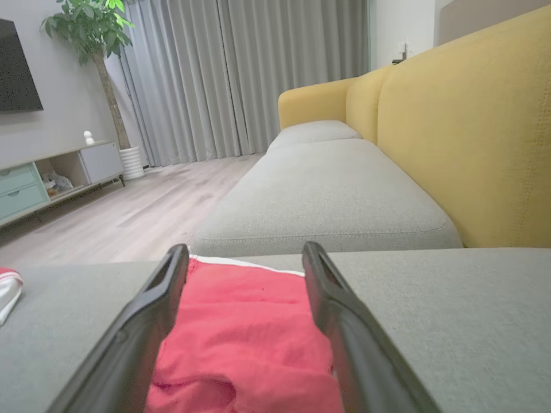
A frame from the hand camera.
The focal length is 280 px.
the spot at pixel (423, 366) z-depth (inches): 8.7
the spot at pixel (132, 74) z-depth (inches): 140.4
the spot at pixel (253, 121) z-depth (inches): 142.3
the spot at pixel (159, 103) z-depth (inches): 143.5
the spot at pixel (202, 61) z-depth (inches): 135.6
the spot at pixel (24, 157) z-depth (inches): 85.5
